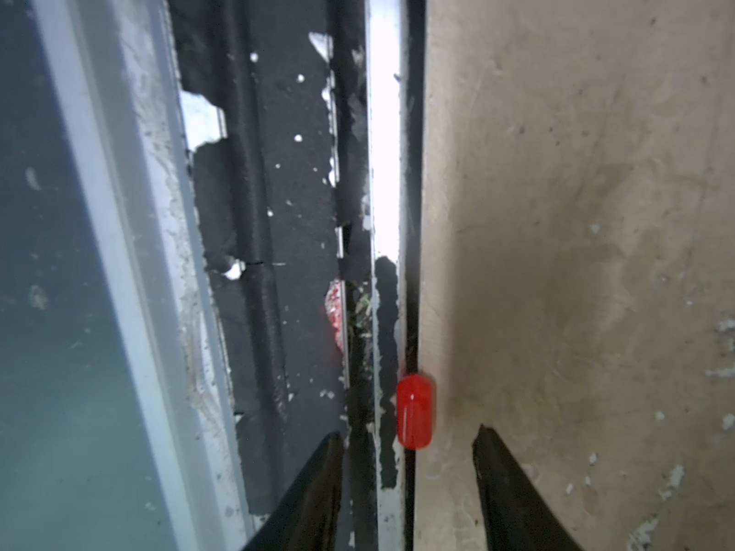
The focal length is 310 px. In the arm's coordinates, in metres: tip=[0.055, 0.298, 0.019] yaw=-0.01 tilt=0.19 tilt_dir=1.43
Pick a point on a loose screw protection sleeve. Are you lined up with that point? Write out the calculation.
Loose screw protection sleeve: pixel (414, 411)
Spot straight below the gripper: (410, 429)
Offset right in the picture ≈ 0.001 m
Offset up in the picture ≈ 0.007 m
Picture right, in the arm's axes = (cos(yaw), sin(yaw)) = (cos(-0.01), sin(-0.01)) = (1.000, -0.010)
Picture up, in the arm's axes = (-sin(yaw), cos(yaw)) = (0.010, 1.000)
Move = offset right × picture right + offset up × picture up = 0.001 × (1.000, -0.010) + 0.007 × (0.010, 1.000) = (0.001, 0.007) m
Target = tip + move = (0.055, 0.298) + (0.001, 0.007) = (0.056, 0.305) m
Length of the move = √(0.001² + 0.007²) = 0.007 m
Lined up (within 0.02 m)? 0.007 < 0.02, so yes
